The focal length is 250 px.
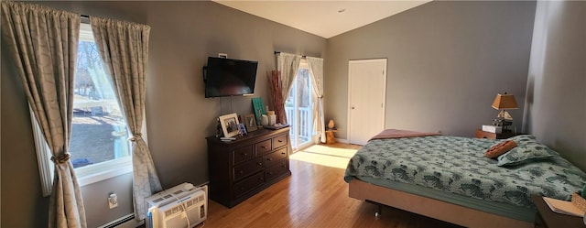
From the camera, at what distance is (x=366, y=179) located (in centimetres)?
260

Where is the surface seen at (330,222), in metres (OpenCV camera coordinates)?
(0.38, 1.09, 2.56)

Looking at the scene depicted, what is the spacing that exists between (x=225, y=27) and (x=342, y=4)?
1.76 m

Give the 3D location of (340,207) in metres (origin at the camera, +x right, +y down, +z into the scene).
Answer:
(0.53, 1.05, 2.84)

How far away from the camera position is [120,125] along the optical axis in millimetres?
2396

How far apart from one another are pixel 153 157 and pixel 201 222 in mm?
824

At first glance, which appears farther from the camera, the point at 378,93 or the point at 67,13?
the point at 378,93

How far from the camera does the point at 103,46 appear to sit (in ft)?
6.85

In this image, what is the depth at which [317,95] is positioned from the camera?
17.4 feet

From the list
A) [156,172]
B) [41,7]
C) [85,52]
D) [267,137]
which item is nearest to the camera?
[41,7]

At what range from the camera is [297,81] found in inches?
192

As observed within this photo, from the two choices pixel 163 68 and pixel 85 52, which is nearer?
pixel 85 52

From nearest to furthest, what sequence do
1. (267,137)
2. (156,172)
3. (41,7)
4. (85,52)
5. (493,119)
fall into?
1. (41,7)
2. (85,52)
3. (156,172)
4. (267,137)
5. (493,119)

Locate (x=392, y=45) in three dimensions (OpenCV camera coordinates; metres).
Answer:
(1.90, -1.31, 4.85)

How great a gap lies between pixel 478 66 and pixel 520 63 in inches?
20.4

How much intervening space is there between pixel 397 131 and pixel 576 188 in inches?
81.3

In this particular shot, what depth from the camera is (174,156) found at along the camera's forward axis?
9.14ft

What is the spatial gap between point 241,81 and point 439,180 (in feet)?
8.13

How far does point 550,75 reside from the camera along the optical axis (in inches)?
107

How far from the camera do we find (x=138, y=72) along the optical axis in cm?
228

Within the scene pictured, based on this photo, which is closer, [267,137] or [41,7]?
[41,7]

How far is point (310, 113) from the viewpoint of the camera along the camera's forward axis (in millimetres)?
5336

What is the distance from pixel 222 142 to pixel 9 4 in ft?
6.20
